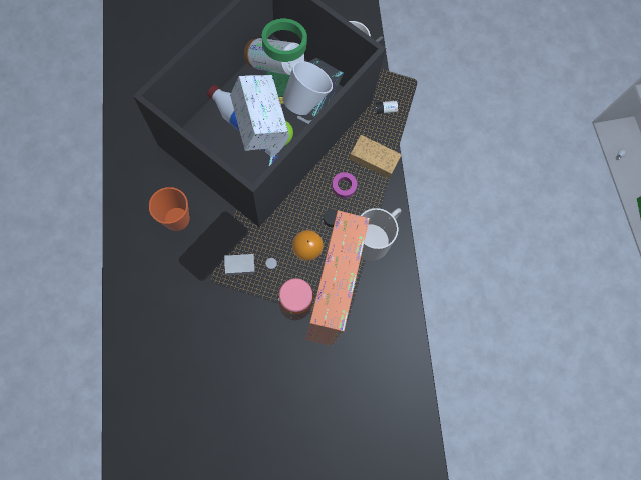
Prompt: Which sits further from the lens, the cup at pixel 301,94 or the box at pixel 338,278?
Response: The cup

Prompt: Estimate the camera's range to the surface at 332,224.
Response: Approx. 4.1 ft

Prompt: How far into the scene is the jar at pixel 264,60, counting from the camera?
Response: Approx. 4.1 ft

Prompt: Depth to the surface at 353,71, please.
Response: Approx. 4.2 ft

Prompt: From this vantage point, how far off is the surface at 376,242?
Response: Approx. 4.1 ft

